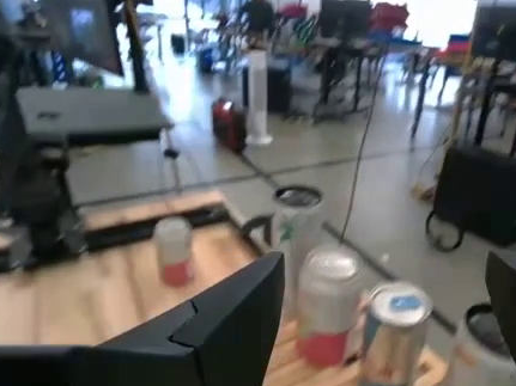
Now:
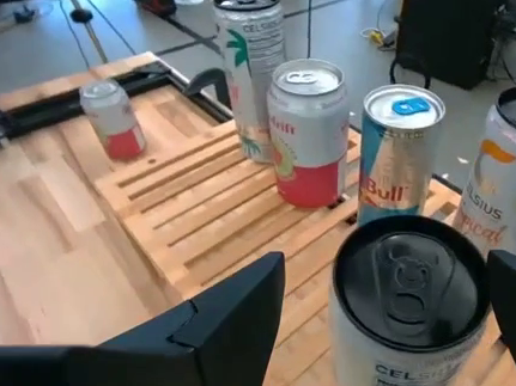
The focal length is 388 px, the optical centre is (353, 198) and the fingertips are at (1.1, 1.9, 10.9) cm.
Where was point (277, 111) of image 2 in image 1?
[304, 285]
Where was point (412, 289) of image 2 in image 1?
out of view
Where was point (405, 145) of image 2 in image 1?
[396, 336]
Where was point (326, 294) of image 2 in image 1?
out of view
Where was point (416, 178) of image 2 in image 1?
[404, 363]
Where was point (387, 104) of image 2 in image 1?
[386, 300]
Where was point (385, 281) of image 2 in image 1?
out of view
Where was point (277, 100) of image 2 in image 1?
[306, 277]
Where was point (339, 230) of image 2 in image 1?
out of view
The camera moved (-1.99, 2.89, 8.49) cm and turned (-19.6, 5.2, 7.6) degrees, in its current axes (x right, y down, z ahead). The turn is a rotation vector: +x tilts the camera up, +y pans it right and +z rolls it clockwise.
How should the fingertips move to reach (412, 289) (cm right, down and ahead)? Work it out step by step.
In image 1: out of view, so can't triangulate
Estimated depth ~ 11.3 cm
Right of the camera = (x - centre x) * depth / focal length = (412 - 353) * 11.3 / 388 = 1.7 cm
Down from the camera = (y - centre y) * depth / focal length = (289 - 198) * 11.3 / 388 = 2.7 cm
From the fingertips = (right, down, depth) - fingertips = (1.7, 2.7, 11.3) - (1.1, 1.9, 10.9) = (0.6, 0.8, 0.4) cm
Between the fingers? yes
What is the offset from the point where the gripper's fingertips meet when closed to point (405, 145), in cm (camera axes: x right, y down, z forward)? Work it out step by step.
In image 1: (396, 336)
Lens distortion: small
Corrected for the turn = (396, 336) rotated by (19.6, -5.2, -7.6) degrees = (367, 194)
Parallax in y = 194 - 145 = 49 px
Pixels from centre = 194 - 198 = -4 px
Depth = (focal length * move down - pixels from centre * move ahead) / parallax = (388 * 2.89 - (-4) * 8.49) / 49 = (1121.32 - (-33.96)) / 49 = 1155.28 / 49 = 23.6 cm
Right of the camera = (x - centre x) * depth / focal length = (405 - 353) * 23.6 / 388 = 3.2 cm
Down from the camera = (y - centre y) * depth / focal length = (145 - 198) * 23.6 / 388 = -3.2 cm
From the fingertips = (right, down, depth) - fingertips = (3.2, -3.2, 23.6) - (1.1, 1.9, 10.9) = (2.1, -5.1, 12.7) cm
Between the fingers? no
